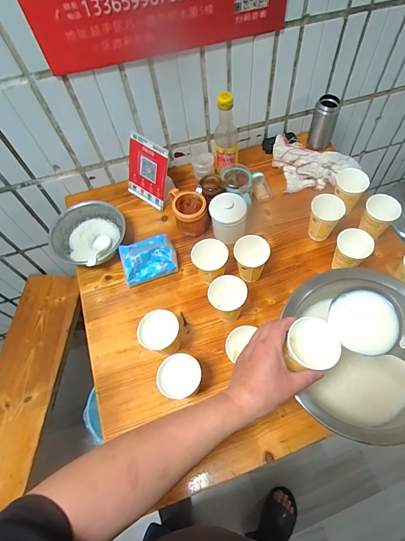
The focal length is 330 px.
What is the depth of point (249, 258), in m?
0.715
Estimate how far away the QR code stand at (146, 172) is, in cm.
85.1
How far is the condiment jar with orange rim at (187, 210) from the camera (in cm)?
82.1
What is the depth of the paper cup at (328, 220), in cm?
80.0
